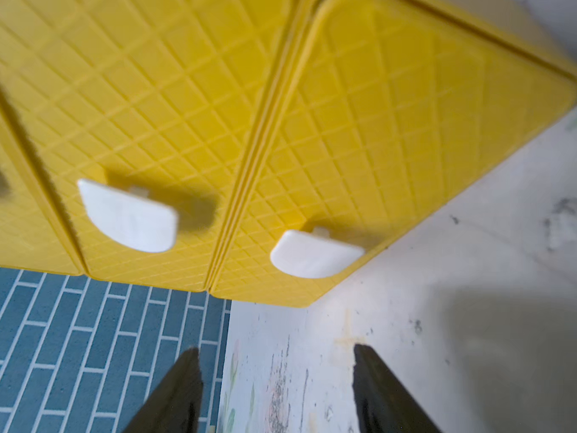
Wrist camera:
Sideways adjustment for the white tab handle at 129,215?
5.1 centimeters to the left, roughly.
How far forward is the white tab handle at 129,215, measured from the fingertips along where the gripper points?
2.6 centimeters along the approach axis.
